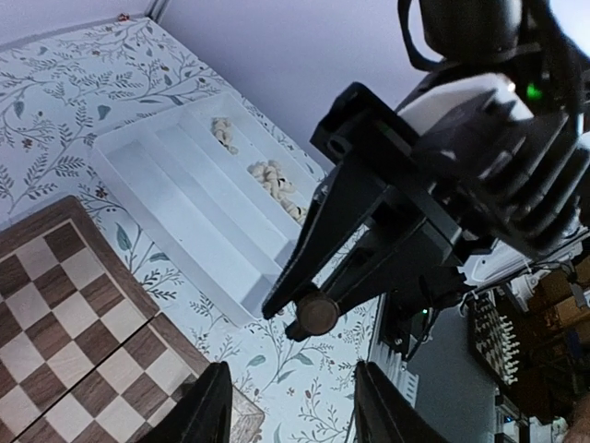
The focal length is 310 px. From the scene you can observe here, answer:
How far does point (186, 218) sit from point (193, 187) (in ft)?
0.124

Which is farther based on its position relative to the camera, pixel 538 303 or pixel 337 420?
pixel 538 303

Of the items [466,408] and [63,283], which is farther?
[466,408]

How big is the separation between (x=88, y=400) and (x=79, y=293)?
0.088 m

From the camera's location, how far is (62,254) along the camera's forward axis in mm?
223

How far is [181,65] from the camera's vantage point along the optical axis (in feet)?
1.670

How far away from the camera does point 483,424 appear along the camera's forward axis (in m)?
0.515

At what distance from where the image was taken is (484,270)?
38.6cm

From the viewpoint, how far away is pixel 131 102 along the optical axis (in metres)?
0.391

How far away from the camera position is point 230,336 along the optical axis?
0.315 meters

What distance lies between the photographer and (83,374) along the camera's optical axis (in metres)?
0.187

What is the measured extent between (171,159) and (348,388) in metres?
0.371

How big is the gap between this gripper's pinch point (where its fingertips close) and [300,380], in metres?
0.279

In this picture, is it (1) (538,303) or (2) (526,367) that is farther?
(1) (538,303)

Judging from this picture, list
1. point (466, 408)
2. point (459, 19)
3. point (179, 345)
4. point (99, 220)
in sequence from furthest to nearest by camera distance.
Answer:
point (466, 408), point (99, 220), point (179, 345), point (459, 19)

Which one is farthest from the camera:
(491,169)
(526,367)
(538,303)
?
(538,303)

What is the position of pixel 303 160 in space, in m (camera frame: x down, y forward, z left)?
(-0.108, 0.589, -0.022)

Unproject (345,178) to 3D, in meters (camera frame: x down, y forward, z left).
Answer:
(-0.015, 0.124, -0.021)

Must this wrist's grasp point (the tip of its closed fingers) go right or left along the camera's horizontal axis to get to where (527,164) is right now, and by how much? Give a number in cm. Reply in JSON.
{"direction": "right", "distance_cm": 4.4}

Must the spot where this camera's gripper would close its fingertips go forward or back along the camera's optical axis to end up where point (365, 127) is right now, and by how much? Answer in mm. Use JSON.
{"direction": "forward", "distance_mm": 31}

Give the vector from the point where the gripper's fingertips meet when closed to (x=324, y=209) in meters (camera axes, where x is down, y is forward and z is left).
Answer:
(-0.055, 0.033, -0.013)

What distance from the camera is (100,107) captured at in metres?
0.351

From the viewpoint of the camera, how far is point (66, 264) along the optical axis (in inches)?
8.71

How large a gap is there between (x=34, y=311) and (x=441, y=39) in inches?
13.02

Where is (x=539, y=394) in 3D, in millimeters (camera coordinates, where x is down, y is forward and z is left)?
(1703, 2030, -2378)

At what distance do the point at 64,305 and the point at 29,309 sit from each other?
0.106 ft

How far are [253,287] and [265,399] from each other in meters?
0.131
